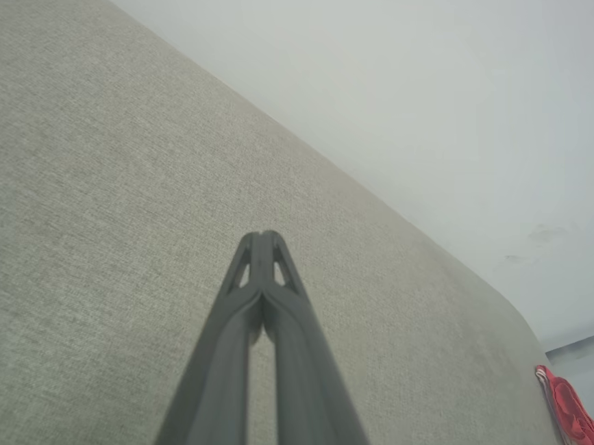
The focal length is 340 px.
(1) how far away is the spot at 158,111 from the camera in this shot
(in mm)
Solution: 288
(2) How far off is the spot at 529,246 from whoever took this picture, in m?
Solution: 0.830
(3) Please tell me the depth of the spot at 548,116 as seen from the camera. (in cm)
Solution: 62.2
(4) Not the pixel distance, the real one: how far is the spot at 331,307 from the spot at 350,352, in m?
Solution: 0.037
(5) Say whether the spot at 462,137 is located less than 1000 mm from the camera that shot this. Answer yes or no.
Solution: yes
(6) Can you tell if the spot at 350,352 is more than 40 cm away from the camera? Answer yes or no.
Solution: no
